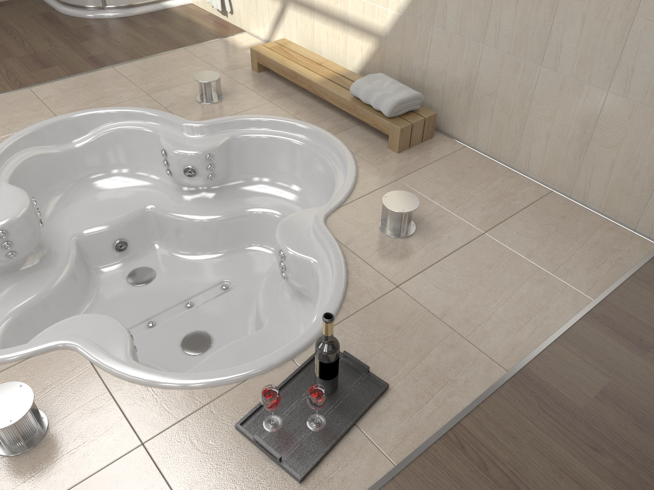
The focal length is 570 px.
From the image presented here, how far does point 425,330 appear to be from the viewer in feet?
6.26

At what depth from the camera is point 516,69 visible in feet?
8.12

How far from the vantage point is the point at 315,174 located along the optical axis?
2988 millimetres

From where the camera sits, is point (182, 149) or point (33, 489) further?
point (182, 149)

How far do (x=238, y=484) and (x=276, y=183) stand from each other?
194 cm

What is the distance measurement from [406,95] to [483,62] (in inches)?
15.0

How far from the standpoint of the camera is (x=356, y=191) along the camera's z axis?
2527 mm

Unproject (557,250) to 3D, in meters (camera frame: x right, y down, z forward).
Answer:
(0.91, 0.02, 2.24)

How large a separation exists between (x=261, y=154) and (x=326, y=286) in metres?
1.20

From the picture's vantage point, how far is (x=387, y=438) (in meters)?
1.60

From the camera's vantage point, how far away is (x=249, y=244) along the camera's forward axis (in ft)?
10.4

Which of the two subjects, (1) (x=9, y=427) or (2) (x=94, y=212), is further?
(2) (x=94, y=212)

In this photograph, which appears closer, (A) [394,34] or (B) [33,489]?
(B) [33,489]

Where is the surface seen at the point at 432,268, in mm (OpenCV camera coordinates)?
(400, 91, 2145)

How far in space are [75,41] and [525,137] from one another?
3013mm

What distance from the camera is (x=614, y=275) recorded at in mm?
2136

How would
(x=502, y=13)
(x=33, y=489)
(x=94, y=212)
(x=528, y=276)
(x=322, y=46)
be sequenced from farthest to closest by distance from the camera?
(x=322, y=46)
(x=94, y=212)
(x=502, y=13)
(x=528, y=276)
(x=33, y=489)

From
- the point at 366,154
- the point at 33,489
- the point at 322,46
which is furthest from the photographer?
the point at 322,46

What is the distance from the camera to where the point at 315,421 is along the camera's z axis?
5.29 ft

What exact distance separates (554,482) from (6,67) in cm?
367

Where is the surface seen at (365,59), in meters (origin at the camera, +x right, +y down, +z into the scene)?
(0.22, -1.05, 3.19)

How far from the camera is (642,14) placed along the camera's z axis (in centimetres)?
200

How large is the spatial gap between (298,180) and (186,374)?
159 cm
